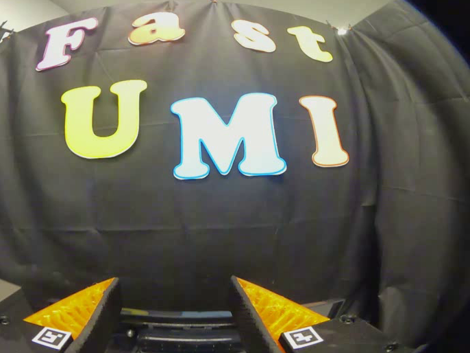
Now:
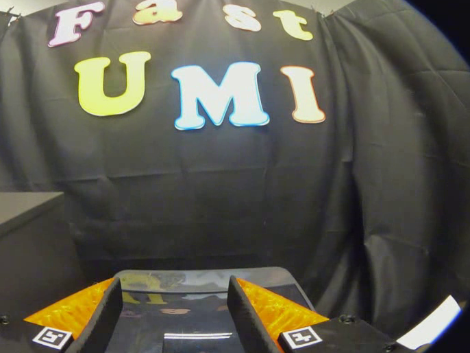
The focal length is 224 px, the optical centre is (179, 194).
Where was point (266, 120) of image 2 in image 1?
[282, 168]
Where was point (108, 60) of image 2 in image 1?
[98, 89]
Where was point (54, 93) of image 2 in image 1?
[39, 128]
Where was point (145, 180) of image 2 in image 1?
[139, 235]
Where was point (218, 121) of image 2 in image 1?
[225, 170]
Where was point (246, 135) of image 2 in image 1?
[258, 187]
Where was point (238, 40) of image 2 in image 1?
[249, 64]
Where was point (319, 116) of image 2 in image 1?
[342, 158]
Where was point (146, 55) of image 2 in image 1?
[142, 85]
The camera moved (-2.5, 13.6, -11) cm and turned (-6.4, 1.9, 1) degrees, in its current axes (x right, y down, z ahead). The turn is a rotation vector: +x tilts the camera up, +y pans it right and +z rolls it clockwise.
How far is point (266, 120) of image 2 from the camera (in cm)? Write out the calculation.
In image 1: (282, 168)
Lens distortion: too large to triangulate
Estimated depth ~ 74.8 cm
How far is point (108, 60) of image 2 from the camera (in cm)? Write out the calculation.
In image 1: (98, 89)
Lens distortion: too large to triangulate
Estimated depth ~ 74.0 cm
